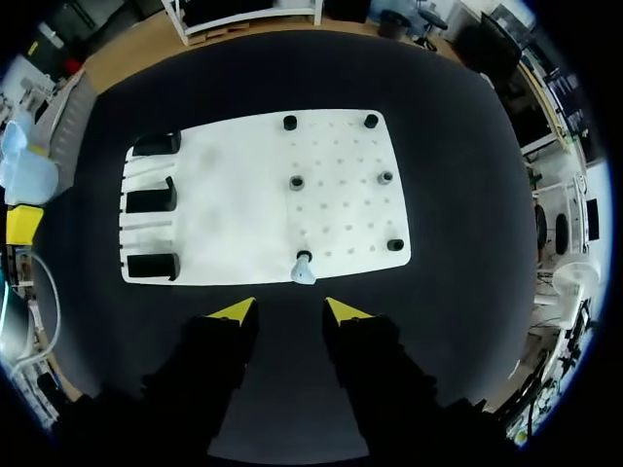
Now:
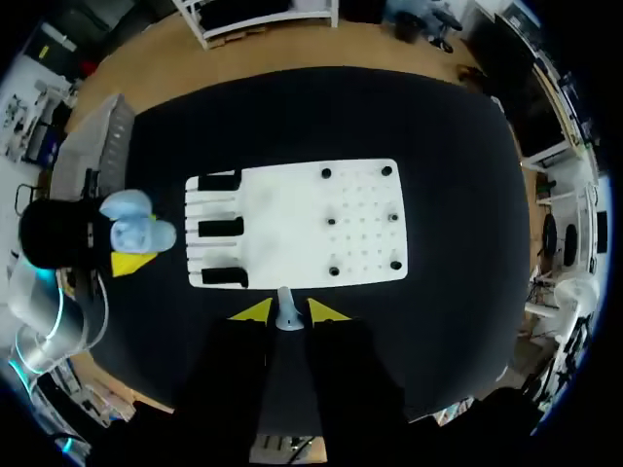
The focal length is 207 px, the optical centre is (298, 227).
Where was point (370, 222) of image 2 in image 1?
[353, 184]
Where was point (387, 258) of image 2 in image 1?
[382, 235]
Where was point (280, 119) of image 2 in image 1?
[239, 74]
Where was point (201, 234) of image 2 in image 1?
[128, 210]
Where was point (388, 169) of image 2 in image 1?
[374, 119]
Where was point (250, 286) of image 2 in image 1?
[186, 281]
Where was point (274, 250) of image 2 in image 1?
[219, 227]
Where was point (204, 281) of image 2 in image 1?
[131, 274]
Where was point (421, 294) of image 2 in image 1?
[429, 286]
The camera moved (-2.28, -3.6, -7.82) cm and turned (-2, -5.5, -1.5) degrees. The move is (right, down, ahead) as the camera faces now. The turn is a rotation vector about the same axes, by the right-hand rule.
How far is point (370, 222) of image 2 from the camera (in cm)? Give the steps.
In image 1: (353, 184)
Lens distortion: small
Without the rotation = (353, 184) rotated by (2, 5.5, 1.5) degrees = (377, 177)
Disparity in y = 177 - 222 = -45 px
Pixels from centre = 177 - 227 = -50 px
Depth = (focal length * move down - pixels from centre * move ahead) / disparity = (207 * (-3.6) - (-50) * (-7.82)) / (-45) = (-745.2 - 391) / (-45) = -1136.2 / (-45) = 25.2 cm
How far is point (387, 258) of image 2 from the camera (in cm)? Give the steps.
In image 1: (382, 235)
Lens distortion: too large to triangulate
Estimated depth ~ 24.4 cm
